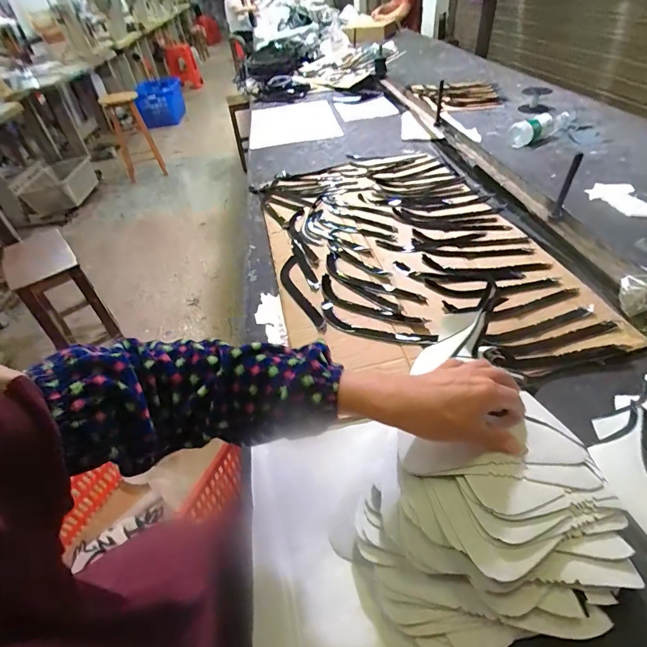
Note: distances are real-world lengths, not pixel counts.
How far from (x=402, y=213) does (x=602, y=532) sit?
0.682 m

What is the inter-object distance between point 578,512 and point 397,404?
183 mm

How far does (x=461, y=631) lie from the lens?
308 mm

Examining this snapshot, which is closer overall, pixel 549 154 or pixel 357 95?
pixel 549 154

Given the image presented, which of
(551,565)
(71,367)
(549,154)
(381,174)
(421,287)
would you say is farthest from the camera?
(549,154)

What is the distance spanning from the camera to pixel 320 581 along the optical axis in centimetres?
36.2

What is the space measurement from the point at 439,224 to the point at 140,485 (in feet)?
3.948

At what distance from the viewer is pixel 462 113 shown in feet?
4.828

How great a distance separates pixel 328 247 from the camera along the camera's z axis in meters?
0.776

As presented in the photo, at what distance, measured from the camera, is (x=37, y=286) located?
1.448m

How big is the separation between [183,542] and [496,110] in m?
1.701

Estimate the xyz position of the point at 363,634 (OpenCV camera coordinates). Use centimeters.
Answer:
(3.5, 27.2, 33.1)

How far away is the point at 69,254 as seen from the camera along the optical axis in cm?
143.6

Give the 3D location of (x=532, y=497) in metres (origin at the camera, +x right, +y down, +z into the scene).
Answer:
(0.174, 0.145, 0.314)

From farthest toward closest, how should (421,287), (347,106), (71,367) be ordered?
1. (347,106)
2. (421,287)
3. (71,367)

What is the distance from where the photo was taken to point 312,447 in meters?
0.467

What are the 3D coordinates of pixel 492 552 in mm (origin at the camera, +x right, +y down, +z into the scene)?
(131, 178, 293)

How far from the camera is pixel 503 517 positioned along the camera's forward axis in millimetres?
302

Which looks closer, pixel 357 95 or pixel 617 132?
pixel 617 132

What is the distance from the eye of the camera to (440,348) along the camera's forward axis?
459 millimetres

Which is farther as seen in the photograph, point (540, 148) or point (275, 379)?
point (540, 148)

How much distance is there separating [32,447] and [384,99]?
1.867 m

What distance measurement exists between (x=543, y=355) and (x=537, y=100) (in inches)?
52.41
